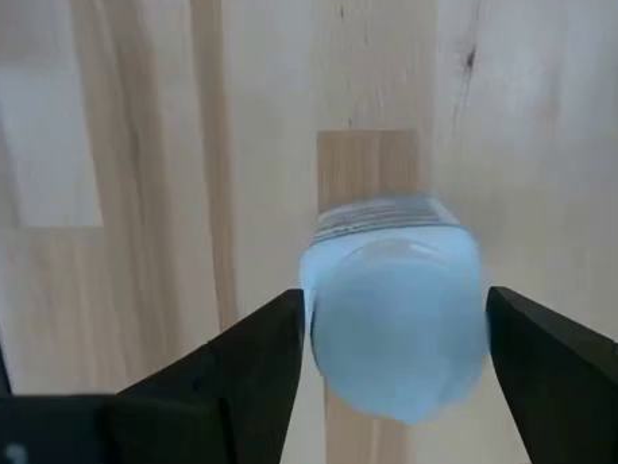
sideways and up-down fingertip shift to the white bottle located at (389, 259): left 0.1 inches / up 0.6 inches
